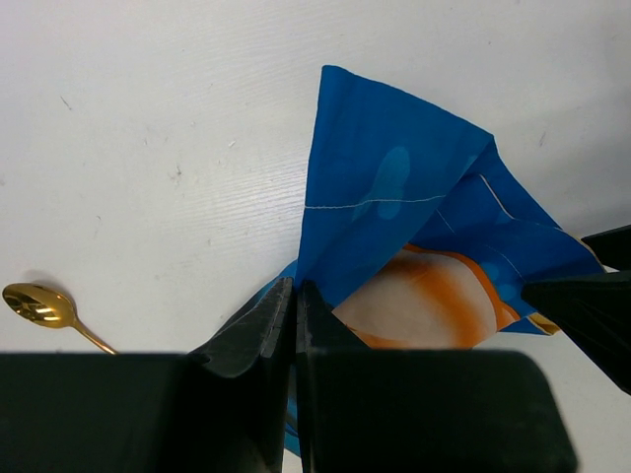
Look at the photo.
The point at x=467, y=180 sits 31 cm from the camera.
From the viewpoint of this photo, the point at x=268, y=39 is 34 cm away.
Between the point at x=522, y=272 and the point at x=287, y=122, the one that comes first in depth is the point at x=522, y=272.
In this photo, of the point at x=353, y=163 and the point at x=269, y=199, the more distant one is the point at x=269, y=199.
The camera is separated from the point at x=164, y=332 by 38 cm.
